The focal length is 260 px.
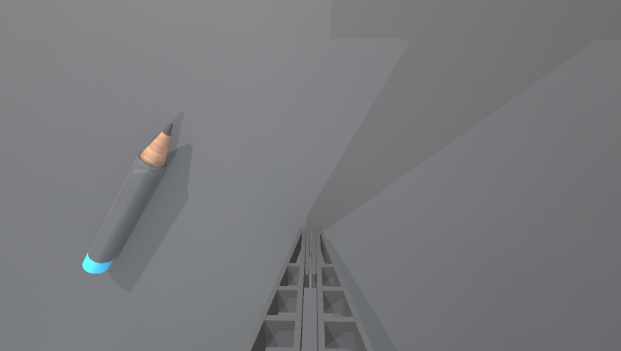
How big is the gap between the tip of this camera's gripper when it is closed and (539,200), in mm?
113

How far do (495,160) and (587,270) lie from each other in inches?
3.63

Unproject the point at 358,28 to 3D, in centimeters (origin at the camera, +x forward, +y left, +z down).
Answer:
(10.0, -1.9, -5.7)

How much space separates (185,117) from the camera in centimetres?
11.1

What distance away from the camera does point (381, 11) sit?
0.10 metres

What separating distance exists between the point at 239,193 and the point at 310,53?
7.0 cm

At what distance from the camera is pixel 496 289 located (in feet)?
0.48

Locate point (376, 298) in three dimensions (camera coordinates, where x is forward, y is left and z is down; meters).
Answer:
(0.148, -0.038, 0.071)

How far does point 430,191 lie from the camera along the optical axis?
0.12 meters

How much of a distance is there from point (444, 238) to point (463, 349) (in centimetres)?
8.8

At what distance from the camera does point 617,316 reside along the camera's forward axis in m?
0.15

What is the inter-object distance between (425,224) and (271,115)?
93 mm

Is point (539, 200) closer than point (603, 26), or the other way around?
point (603, 26)

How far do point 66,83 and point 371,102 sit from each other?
127 millimetres

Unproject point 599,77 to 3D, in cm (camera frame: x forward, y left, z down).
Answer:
(10.7, -12.0, -4.1)

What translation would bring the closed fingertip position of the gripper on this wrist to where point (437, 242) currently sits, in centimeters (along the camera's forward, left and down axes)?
(0.8, -6.6, 0.6)

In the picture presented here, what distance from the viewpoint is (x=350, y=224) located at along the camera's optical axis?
5.14 inches

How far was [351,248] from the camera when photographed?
0.14 meters

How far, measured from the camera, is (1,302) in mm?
147

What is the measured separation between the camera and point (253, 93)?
0.354 ft

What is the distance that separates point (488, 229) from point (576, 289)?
0.235ft
